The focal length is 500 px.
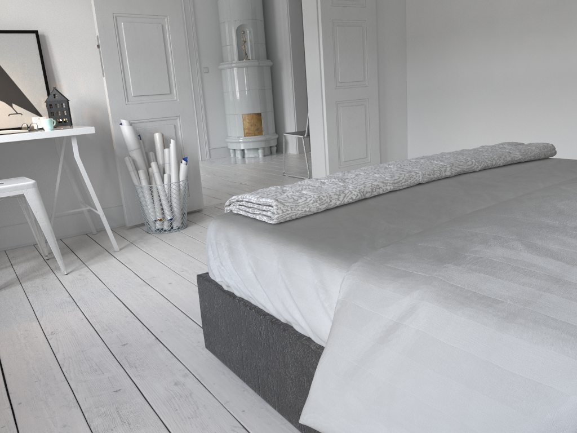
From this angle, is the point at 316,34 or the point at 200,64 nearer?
the point at 316,34

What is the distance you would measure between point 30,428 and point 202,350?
589 mm

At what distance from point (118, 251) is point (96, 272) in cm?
38

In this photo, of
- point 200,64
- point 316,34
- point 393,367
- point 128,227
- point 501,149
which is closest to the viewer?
point 393,367

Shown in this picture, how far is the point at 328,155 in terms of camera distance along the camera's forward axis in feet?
15.4

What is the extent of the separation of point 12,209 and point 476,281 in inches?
129

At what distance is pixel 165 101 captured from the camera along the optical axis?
3.72 m

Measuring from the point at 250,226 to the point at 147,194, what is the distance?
6.96 feet

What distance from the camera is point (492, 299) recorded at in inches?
32.5

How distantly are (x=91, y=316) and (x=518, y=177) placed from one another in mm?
1814

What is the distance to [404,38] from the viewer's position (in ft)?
16.7

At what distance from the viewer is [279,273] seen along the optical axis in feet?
4.09

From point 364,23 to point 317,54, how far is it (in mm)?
579

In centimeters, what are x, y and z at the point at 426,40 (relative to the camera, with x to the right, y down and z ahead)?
(135, -171, 491)

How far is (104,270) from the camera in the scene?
279 centimetres

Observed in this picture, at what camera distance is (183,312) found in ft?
7.15

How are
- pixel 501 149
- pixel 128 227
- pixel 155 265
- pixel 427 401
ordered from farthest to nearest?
pixel 128 227 → pixel 155 265 → pixel 501 149 → pixel 427 401

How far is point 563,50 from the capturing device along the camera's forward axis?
3.88 metres

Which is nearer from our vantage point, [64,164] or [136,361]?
[136,361]

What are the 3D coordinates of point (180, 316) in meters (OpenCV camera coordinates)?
(-0.46, 0.43, 2.14)

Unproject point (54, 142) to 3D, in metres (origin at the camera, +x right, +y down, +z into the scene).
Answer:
(-1.57, -0.48, 3.35)

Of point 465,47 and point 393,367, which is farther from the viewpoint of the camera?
point 465,47

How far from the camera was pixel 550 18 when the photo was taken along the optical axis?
12.8ft
